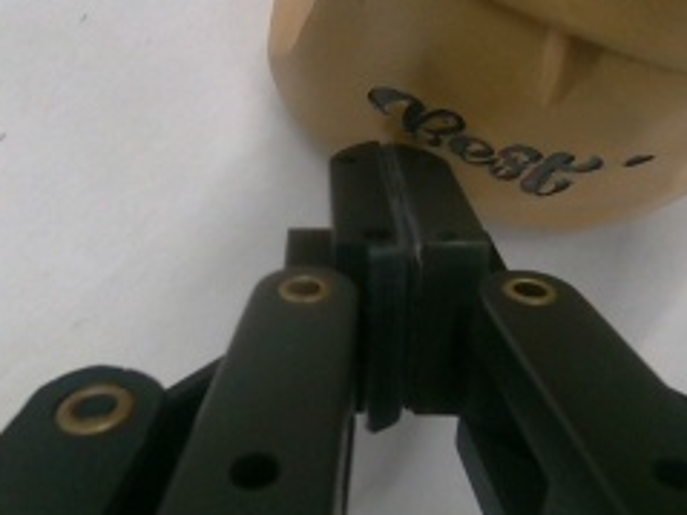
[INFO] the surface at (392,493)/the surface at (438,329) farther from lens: The surface at (392,493)
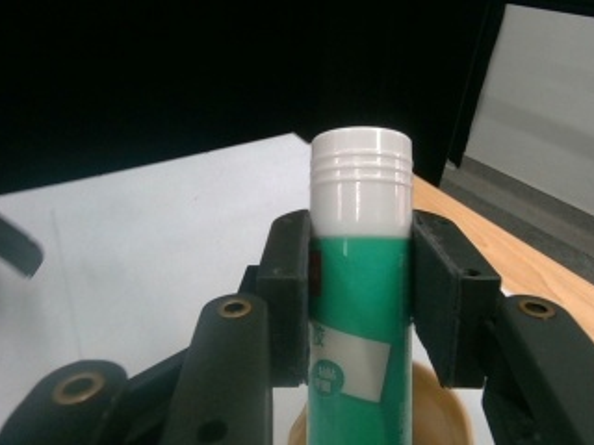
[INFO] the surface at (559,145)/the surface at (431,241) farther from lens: The surface at (559,145)
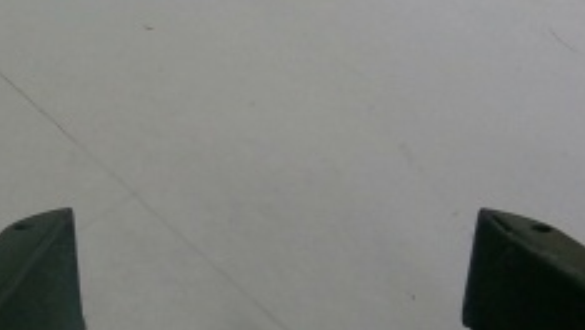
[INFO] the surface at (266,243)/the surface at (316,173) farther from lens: The surface at (316,173)
